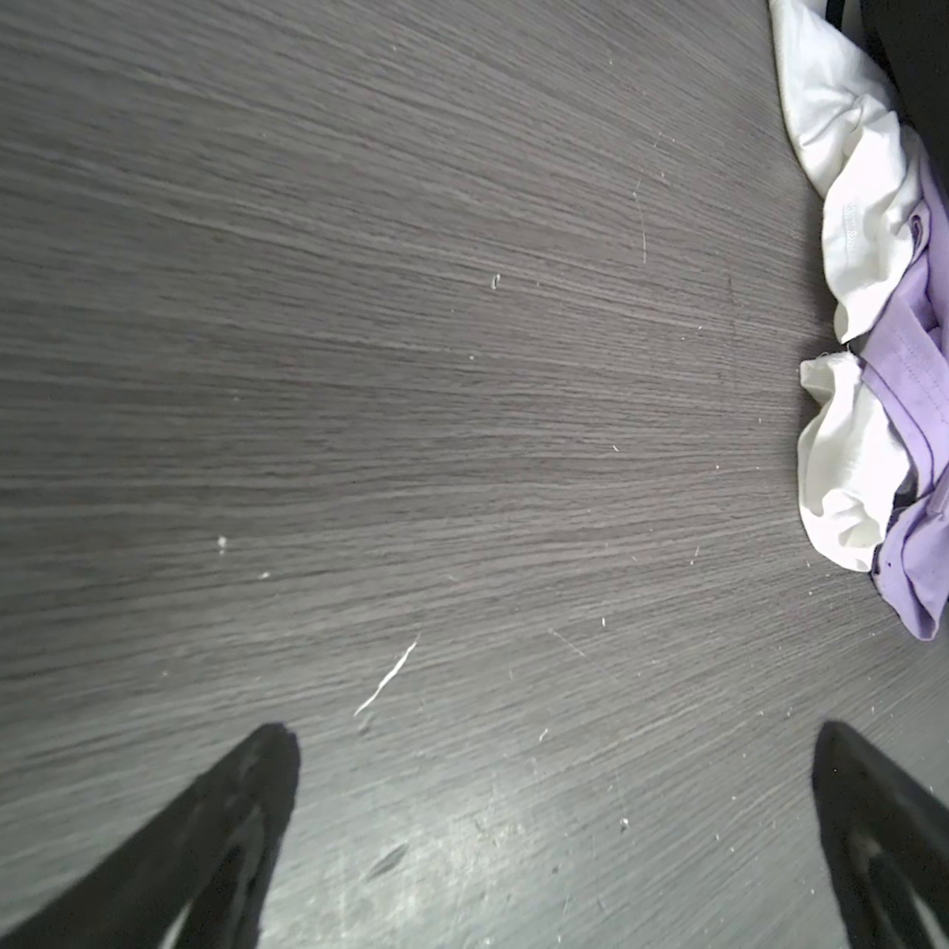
> If the image centre were the origin and the x-axis pointed right, would the white fabric garment @ (852,456)'s x value be negative or positive?
A. negative
B. positive
B
> If the white fabric garment @ (852,456) were pushed to the right in the image, would it end up nearer the photo's centre?
A. no
B. yes
A
